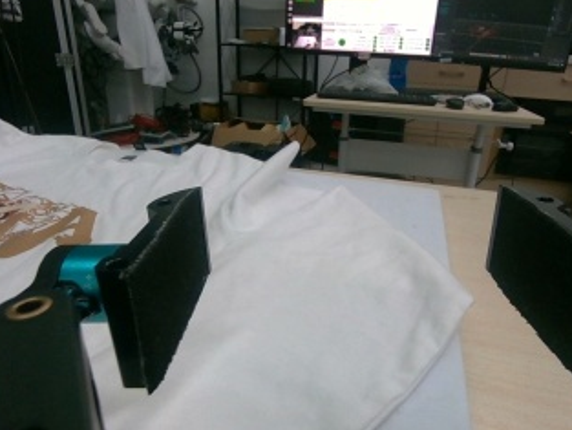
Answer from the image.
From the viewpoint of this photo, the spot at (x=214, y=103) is 3258 millimeters away.
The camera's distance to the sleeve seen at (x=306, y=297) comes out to 230 millimeters.
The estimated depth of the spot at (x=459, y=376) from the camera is 173 millimeters.
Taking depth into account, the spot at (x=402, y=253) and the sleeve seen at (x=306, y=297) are 76 millimeters apart.
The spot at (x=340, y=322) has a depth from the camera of 208 millimeters.
